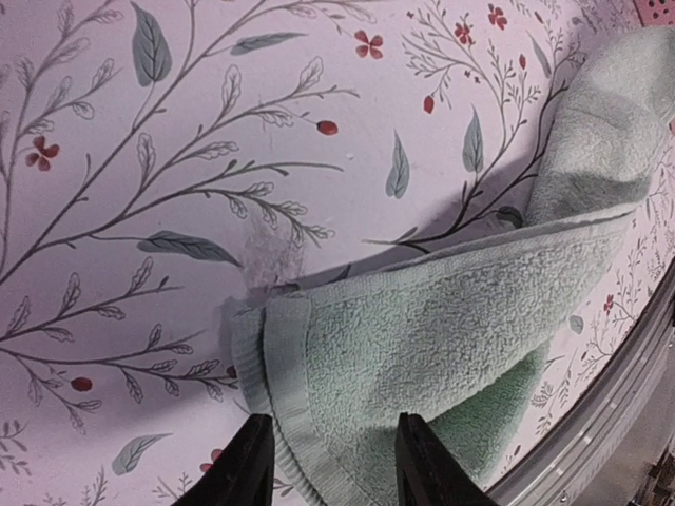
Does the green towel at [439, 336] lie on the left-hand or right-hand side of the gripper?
right
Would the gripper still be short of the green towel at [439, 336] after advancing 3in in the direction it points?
no
